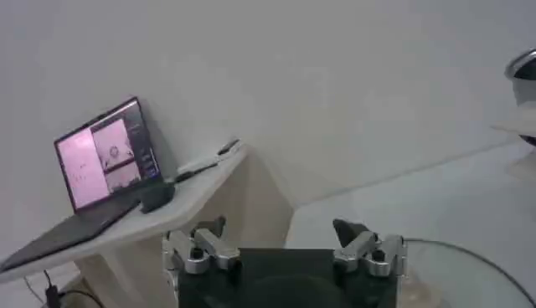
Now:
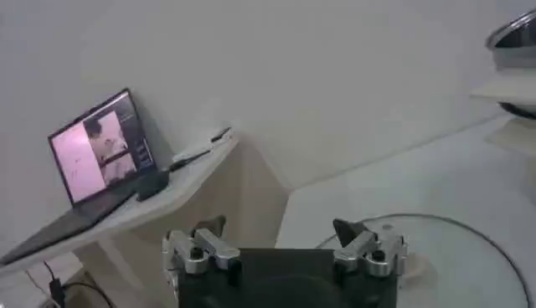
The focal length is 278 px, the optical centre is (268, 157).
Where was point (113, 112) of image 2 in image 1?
[121, 120]
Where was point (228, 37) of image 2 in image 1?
[239, 51]
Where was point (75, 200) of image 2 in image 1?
[78, 206]
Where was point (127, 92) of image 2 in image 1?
[136, 100]
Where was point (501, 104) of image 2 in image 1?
[523, 137]
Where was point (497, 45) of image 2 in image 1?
[516, 74]
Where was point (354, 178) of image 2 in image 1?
[361, 197]
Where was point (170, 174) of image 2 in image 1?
[176, 186]
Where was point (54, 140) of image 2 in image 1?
[60, 144]
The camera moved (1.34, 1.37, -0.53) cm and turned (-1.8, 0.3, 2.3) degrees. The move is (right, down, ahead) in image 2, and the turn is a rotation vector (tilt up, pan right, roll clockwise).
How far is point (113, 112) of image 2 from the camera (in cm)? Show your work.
Same point in image 1: (121, 120)
Lens distortion: small
With the camera's turn undone = (121, 120) rotated by (1.8, -0.3, -2.3) degrees = (117, 117)
Disparity in y = 117 - 112 = 5 px, too small to triangulate
Depth ~ 75.9 cm
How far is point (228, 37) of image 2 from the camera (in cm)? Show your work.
Same point in image 1: (239, 51)
Lens distortion: small
With the camera's turn undone = (239, 51) rotated by (1.8, -0.3, -2.3) degrees = (233, 42)
Disparity in x = 233 - 228 = 5 px, too small to triangulate
Depth ~ 64.7 cm
